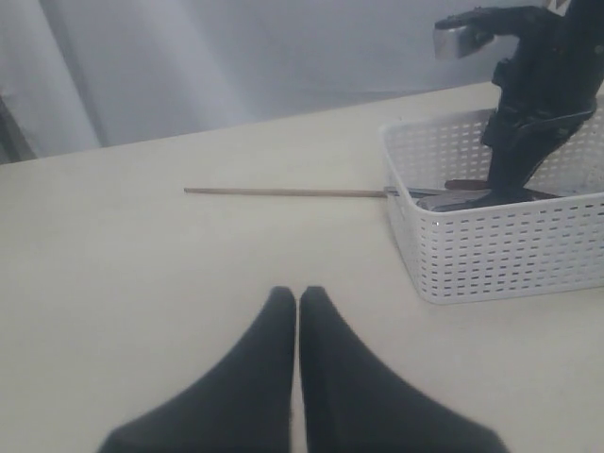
<question>So how far is the point at (387, 113) from the basket at (500, 249)?</question>
<answer>The segment joining the point at (387, 113) and the basket at (500, 249) has a length of 34.2 centimetres.</answer>
<question>Compute the depth of the point at (306, 256) in camera coordinates.</question>
<answer>The distance from the camera to the point at (306, 256) is 40.0 centimetres.</answer>
<question>Please determine how far apart the point at (306, 256) and the point at (599, 380) are.</question>
<answer>The distance separating the point at (306, 256) and the point at (599, 380) is roughly 22.0 centimetres.</answer>
